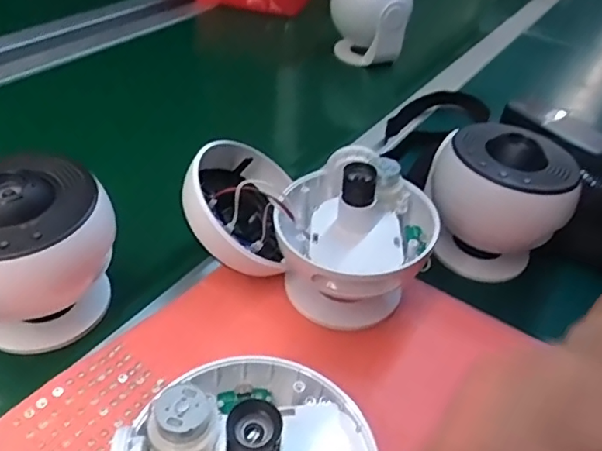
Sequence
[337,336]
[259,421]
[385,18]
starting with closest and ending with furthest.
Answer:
[259,421], [337,336], [385,18]

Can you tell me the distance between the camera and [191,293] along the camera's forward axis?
0.434m

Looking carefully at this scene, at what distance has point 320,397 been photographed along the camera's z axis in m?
0.288

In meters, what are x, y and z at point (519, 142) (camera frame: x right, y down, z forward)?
(0.177, -0.067, 0.436)

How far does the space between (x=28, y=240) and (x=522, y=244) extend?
37.6 cm

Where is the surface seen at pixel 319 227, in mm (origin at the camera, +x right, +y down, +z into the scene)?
(13, 1, 395)

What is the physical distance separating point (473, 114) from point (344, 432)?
543 mm

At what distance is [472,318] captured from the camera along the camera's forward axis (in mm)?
418

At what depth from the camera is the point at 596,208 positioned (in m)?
0.476

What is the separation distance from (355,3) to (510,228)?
46.8 cm

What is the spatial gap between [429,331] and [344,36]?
0.565 meters

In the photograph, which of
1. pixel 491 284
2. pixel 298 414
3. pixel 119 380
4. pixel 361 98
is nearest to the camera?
pixel 298 414

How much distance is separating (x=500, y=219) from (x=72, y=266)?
32.8 centimetres

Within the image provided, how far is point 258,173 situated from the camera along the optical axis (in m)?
0.489

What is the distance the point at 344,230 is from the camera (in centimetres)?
38.8

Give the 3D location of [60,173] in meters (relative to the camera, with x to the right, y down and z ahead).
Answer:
(-0.165, -0.036, 0.377)

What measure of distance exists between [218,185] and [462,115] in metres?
0.379

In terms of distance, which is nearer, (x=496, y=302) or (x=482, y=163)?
(x=482, y=163)

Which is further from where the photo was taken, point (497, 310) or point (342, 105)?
point (342, 105)

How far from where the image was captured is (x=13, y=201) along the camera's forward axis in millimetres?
347

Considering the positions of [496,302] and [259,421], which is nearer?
[259,421]

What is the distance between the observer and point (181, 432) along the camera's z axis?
23.9 cm

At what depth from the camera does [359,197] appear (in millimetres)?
372
